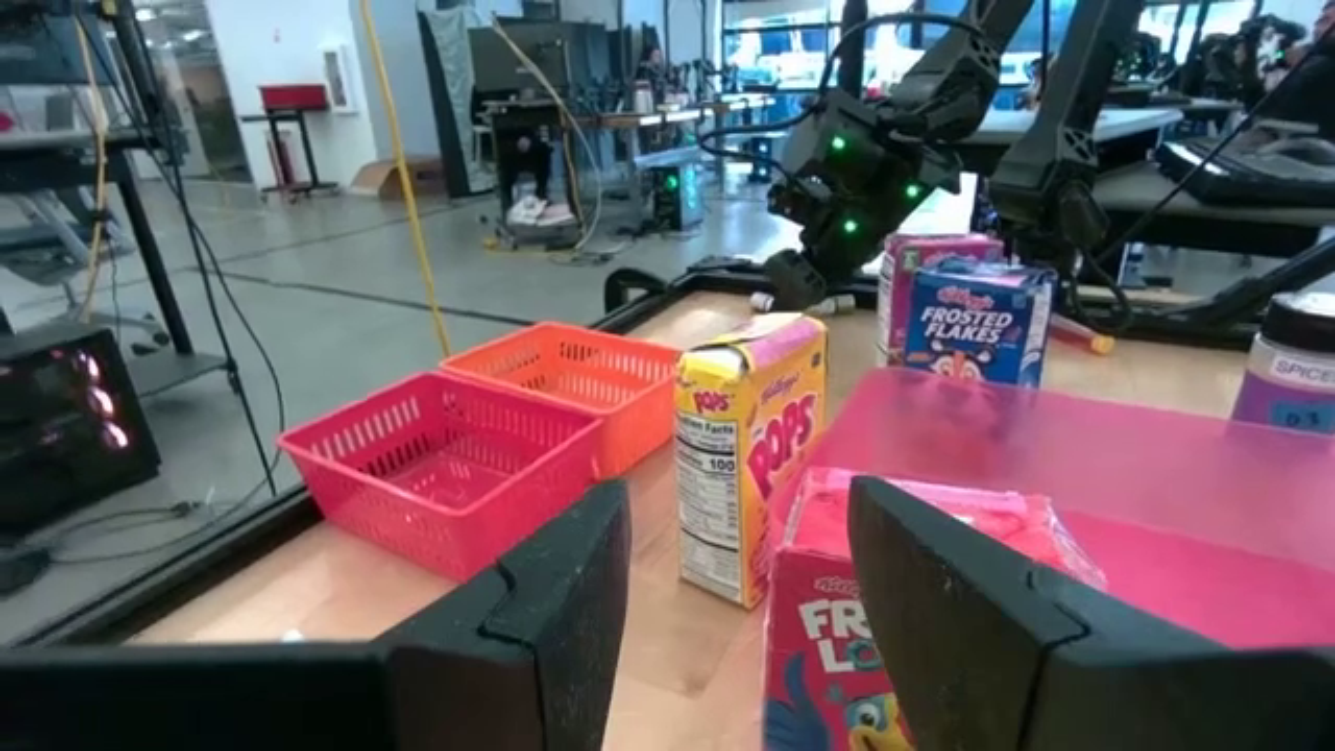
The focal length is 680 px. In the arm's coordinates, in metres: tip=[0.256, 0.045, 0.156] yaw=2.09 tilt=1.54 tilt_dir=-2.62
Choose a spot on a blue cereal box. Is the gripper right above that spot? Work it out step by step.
Blue cereal box: pixel (981, 330)
Where the gripper would land: below the image
Gap right in the image: about 0.167 m
Gap up in the image: about 0.285 m
Image right, in the arm's axes = (cos(yaw), sin(yaw)) = (cos(2.09), sin(2.09)) = (-0.496, 0.868)
Image up, in the arm's axes = (-sin(yaw), cos(yaw)) = (-0.868, -0.496)
Move = gap right * image right + gap up * image up = 0.167 * (-0.496, 0.868) + 0.285 * (-0.868, -0.496) = (-0.330, 0.004) m
Goal = tip + move = (0.256, 0.045) + (-0.330, 0.004) = (-0.074, 0.049) m
Distance to move = sqrt((-0.330)^2 + 0.004^2) = 0.330 m
Lined up (within 0.02 m)? 0.330 >= 0.02, so no
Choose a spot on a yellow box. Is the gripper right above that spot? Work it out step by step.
Yellow box: pixel (745, 478)
Where the gripper would land: below the image
Gap right in the image: about 0.018 m
Gap up in the image: about 0.159 m
Image right, in the arm's axes = (cos(yaw), sin(yaw)) = (cos(2.09), sin(2.09)) = (-0.496, 0.868)
Image up, in the arm's axes = (-sin(yaw), cos(yaw)) = (-0.868, -0.496)
Move = gap right * image right + gap up * image up = 0.018 * (-0.496, 0.868) + 0.159 * (-0.868, -0.496) = (-0.147, -0.063) m
Goal = tip + move = (0.256, 0.045) + (-0.147, -0.063) = (0.109, -0.018) m
Distance to move = sqrt((-0.147)^2 + (-0.063)^2) = 0.160 m
Lined up (within 0.02 m)? 0.160 >= 0.02, so no
